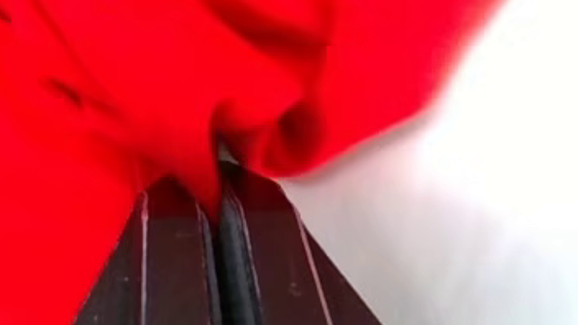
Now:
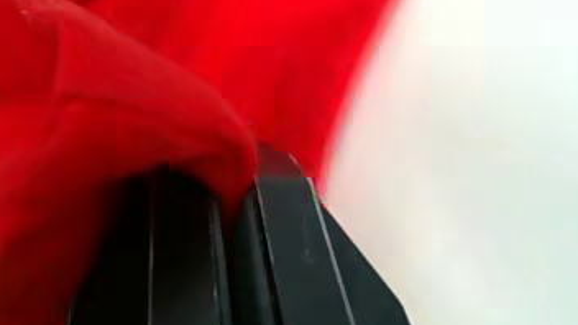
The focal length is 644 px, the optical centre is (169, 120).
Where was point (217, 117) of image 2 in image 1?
moved
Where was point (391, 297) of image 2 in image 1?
on the gripper
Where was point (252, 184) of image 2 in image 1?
on the gripper
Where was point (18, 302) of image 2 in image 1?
on the gripper
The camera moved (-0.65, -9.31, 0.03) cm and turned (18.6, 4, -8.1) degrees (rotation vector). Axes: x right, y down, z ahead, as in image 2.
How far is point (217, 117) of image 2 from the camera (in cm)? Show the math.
Match in image 1: it moved, so can't triangulate
Depth by eye ~ 7.0 cm
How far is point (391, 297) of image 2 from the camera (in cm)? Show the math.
Match in image 1: it moves with the camera, so can't triangulate
Depth by eye ~ 6.1 cm
